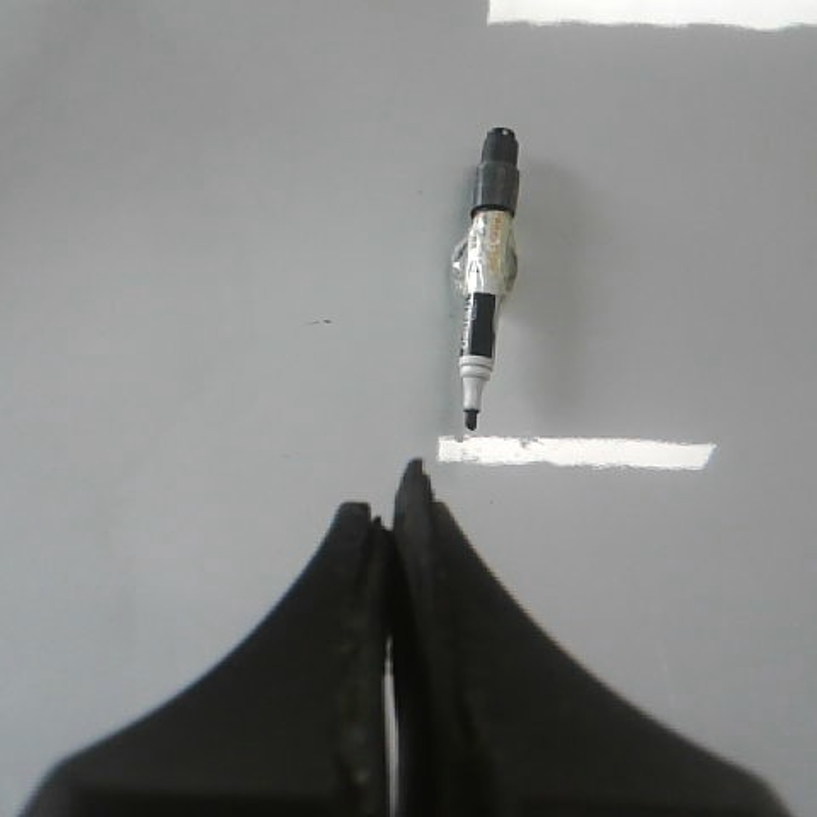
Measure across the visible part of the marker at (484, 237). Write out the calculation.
True size ~ 12.8 cm
Endpoints: (481, 411), (487, 133)
Apparent size = sqrt((487 - 481)**2 + (411 - 133)**2) = 278 px
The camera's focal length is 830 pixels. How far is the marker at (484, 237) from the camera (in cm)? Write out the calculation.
Distance = focal length * true size / apparent size = 830 * 12.8 / 278 = 38.2 cm
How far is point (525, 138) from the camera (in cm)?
39.7
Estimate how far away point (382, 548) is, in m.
0.117
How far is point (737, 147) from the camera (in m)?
0.397
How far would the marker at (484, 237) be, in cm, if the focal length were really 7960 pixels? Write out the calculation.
Distance = focal length * true size / apparent size = 7960 * 12.8 / 278 = 366.5 cm
